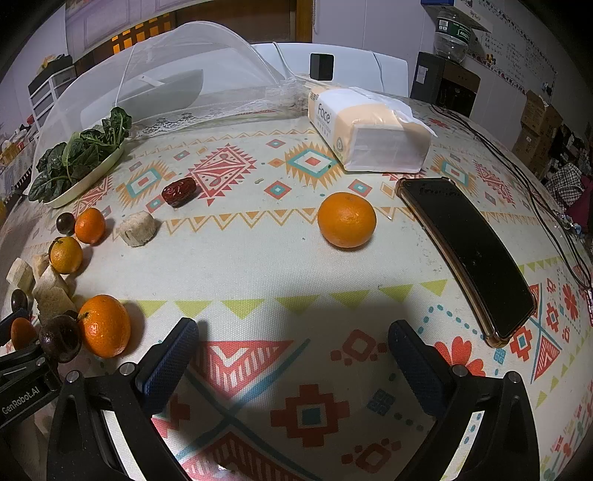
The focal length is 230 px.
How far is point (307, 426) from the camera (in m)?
0.08
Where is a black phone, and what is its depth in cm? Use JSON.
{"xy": [484, 249], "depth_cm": 13.0}
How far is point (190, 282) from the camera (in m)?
0.13
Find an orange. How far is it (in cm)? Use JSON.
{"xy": [347, 219], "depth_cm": 12.5}
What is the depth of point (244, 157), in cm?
21.3
